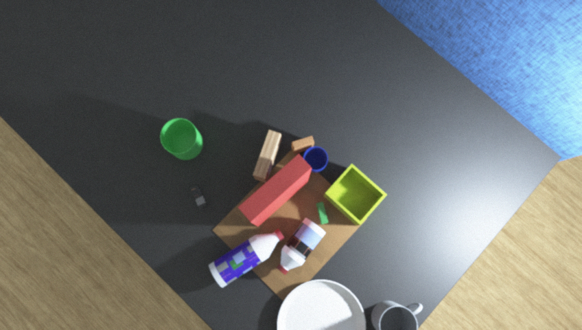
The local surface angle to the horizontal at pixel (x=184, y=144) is 0 deg.
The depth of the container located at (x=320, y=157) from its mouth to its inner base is 6cm.
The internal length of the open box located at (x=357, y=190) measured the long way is 11cm.
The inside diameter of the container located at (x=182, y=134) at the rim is 9cm.
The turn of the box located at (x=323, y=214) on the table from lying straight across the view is 77 deg.
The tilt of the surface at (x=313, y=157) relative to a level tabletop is 1 deg.
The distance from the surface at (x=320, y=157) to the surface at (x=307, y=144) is 8cm.
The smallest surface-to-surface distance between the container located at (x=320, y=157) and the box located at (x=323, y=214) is 8cm.
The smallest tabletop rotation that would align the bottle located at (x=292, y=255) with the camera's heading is 36 deg.
